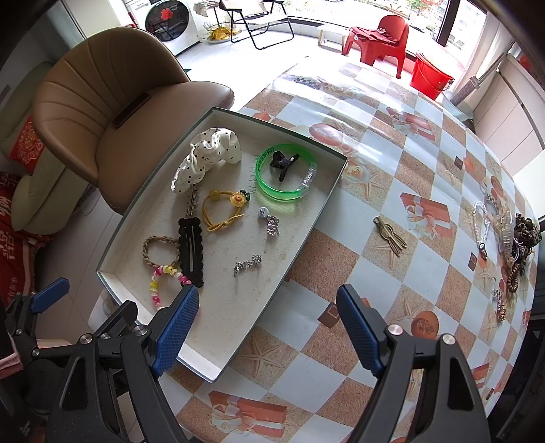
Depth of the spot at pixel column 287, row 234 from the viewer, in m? 0.235 m
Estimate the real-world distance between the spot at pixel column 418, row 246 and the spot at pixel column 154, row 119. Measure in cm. 69.2 cm
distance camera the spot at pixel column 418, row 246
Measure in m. 0.218 m
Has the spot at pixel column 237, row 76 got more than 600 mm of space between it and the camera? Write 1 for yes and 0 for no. 1
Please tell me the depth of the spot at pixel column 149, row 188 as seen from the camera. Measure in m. 0.243 m
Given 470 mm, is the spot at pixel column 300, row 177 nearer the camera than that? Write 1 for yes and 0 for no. 1
